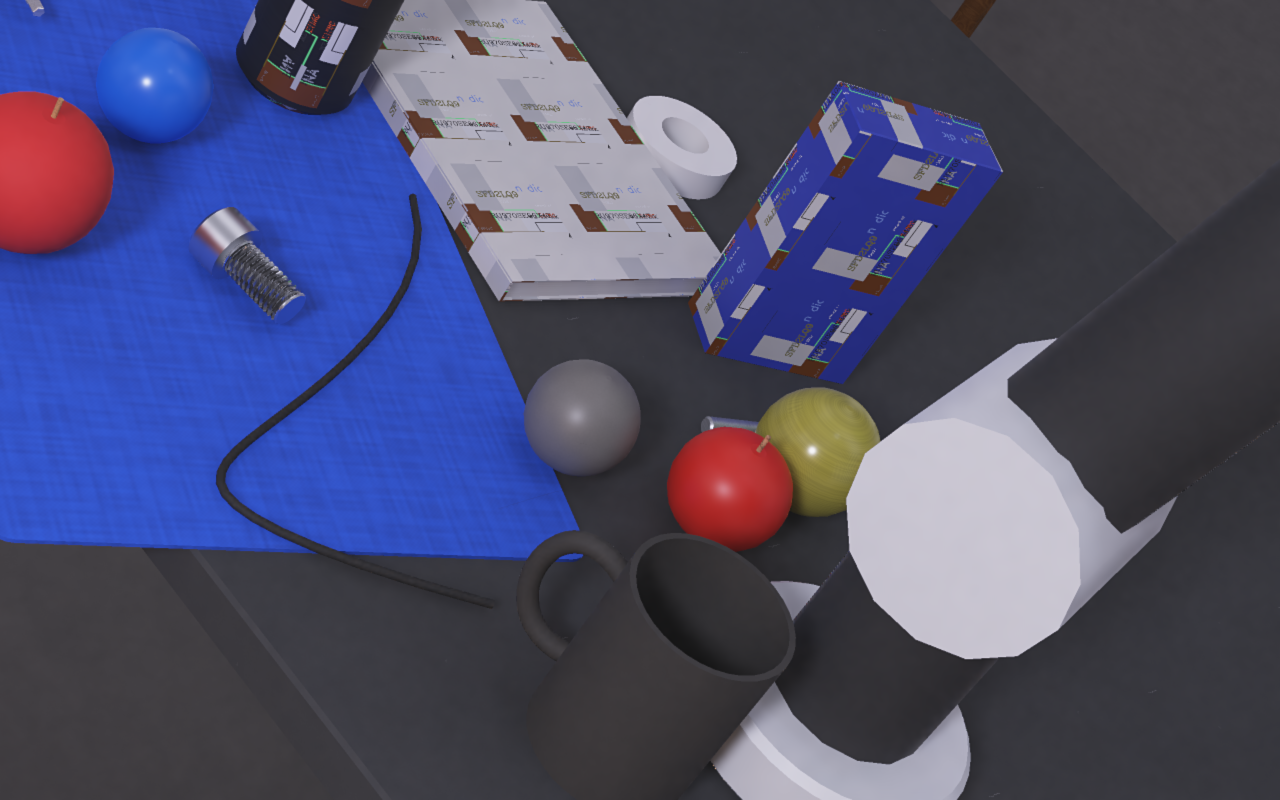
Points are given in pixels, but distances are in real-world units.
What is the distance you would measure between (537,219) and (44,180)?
0.314 meters

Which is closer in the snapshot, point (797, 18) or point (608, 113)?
point (608, 113)

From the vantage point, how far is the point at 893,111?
121.3 centimetres

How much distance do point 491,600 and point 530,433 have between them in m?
0.104

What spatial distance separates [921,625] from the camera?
975mm

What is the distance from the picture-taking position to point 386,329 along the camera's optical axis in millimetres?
1155

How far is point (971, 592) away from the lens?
3.138 ft

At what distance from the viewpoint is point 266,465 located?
3.433 ft

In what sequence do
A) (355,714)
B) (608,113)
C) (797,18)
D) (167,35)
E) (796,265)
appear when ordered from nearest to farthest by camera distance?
1. (355,714)
2. (167,35)
3. (796,265)
4. (608,113)
5. (797,18)

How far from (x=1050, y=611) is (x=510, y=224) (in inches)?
16.68

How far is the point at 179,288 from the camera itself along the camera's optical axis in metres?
1.102

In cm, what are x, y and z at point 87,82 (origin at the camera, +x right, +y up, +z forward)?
(-27.9, 16.0, 117.9)

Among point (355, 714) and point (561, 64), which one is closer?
point (355, 714)

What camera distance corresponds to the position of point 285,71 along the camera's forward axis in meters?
1.225

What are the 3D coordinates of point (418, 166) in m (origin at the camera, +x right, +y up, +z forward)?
(-0.120, 0.126, 1.263)

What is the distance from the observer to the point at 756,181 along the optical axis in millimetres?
1435

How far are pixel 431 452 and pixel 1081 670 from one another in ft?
1.239

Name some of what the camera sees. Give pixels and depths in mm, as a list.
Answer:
- book [533, 155]: 1302 mm
- box [843, 234]: 1234 mm
